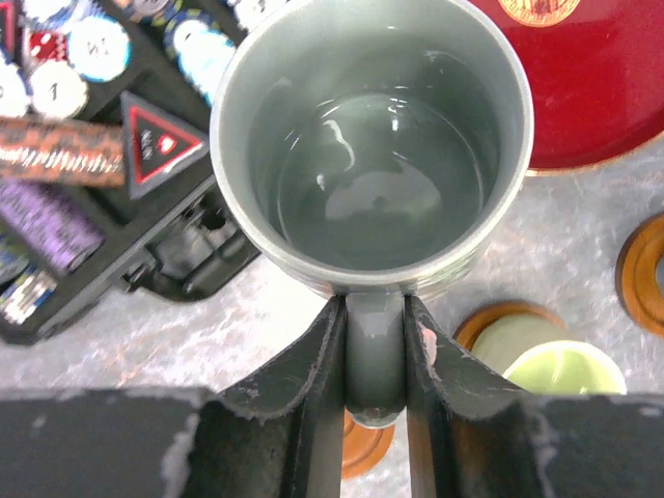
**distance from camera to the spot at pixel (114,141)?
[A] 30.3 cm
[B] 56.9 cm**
[A] 30.3 cm

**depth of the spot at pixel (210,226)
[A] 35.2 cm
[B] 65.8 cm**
[A] 35.2 cm

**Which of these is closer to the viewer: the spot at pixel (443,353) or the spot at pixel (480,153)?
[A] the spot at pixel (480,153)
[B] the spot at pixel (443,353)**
[B] the spot at pixel (443,353)

